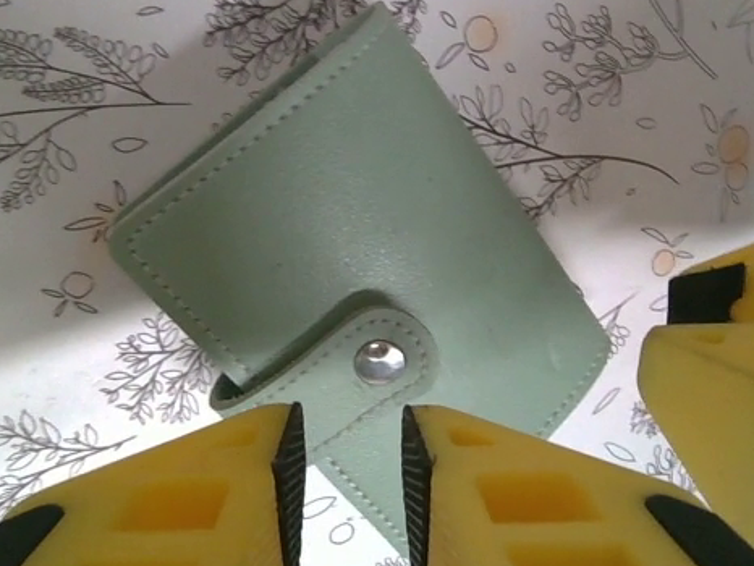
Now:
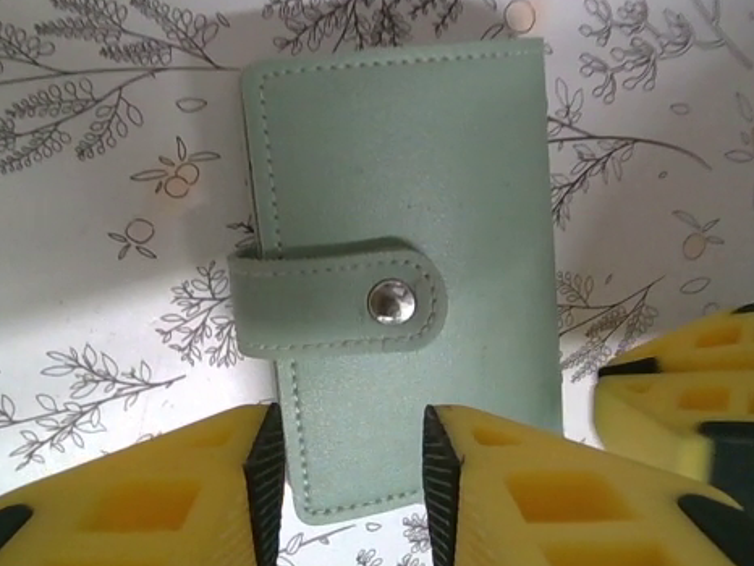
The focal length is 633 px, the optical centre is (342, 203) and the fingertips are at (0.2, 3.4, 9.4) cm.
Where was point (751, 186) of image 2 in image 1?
[717, 198]
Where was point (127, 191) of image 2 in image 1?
[60, 243]
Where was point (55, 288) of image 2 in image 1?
out of view
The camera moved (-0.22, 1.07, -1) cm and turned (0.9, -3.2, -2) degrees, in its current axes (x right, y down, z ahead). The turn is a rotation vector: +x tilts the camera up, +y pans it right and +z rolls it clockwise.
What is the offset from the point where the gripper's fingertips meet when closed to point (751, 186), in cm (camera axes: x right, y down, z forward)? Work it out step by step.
Match in image 1: (717, 198)
Lens distortion: small
Without the rotation = (717, 198) rotated by (-0.9, 3.2, 2) degrees = (766, 222)
Disparity in y = 222 - 186 = 36 px
Pixels from centre = 222 - 203 = 19 px
Depth = (focal length * move down - pixels from centre * move ahead) / disparity = (633 * 1.07 - 19 * (-1)) / 36 = (677.31 - (-19)) / 36 = 696.31 / 36 = 19.3 cm
Right of the camera ≈ 12.7 cm
Down from the camera ≈ -0.5 cm
From the fingertips = (right, down, depth) - fingertips = (12.7, -0.5, 19.3) - (0.2, 3.4, 9.4) = (12.5, -3.9, 9.9) cm
Between the fingers? no
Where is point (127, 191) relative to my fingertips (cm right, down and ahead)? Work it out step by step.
Match in image 1: (60, 243)
Lens distortion: small
Without the rotation = (60, 243) rotated by (-0.9, 3.2, 2) degrees = (100, 243)
Disparity in y = 243 - 191 = 52 px
Pixels from centre = 243 - 203 = 40 px
Depth = (focal length * move down - pixels from centre * move ahead) / disparity = (633 * 1.07 - 40 * (-1)) / 52 = (677.31 - (-40)) / 52 = 717.31 / 52 = 13.8 cm
Right of the camera = (x - centre x) * depth / focal length = (127 - 342) * 13.8 / 633 = -4.7 cm
Down from the camera = (y - centre y) * depth / focal length = (191 - 203) * 13.8 / 633 = -0.3 cm
From the fingertips = (right, down, depth) - fingertips = (-4.7, -0.3, 13.8) - (0.2, 3.4, 9.4) = (-4.9, -3.7, 4.4) cm
Between the fingers? no
